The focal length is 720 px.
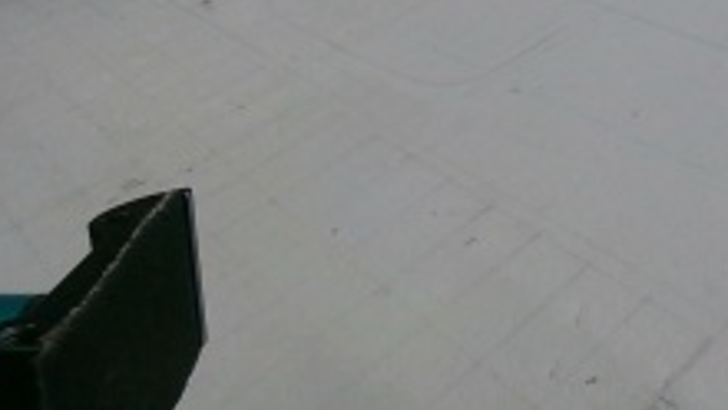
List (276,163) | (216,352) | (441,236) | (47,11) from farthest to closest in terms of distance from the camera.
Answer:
(47,11)
(276,163)
(441,236)
(216,352)

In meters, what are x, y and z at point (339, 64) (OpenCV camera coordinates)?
(-0.010, -0.061, 0.314)

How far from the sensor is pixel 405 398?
185 millimetres

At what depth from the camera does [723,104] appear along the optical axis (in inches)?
10.12

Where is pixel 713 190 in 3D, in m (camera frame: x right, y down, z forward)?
(0.112, -0.005, 0.225)

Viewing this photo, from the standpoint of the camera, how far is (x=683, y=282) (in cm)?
20.0

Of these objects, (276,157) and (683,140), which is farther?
(276,157)

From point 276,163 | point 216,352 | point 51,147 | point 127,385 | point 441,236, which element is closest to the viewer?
point 127,385

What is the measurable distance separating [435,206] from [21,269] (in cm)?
13.9

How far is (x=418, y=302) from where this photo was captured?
8.21 inches

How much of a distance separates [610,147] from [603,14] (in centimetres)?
9.7

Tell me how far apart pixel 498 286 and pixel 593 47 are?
137 mm

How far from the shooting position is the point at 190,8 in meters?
0.375

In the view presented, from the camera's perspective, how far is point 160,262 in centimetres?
9.0

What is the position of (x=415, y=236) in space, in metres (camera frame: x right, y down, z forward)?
(0.017, 0.010, 0.228)

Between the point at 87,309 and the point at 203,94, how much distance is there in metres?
0.248

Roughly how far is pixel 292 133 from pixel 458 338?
11.7 cm

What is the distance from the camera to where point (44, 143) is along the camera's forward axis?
0.977 feet

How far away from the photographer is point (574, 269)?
0.209 m

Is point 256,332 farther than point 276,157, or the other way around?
point 276,157

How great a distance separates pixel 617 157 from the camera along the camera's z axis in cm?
24.4

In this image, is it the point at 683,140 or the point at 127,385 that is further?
the point at 683,140
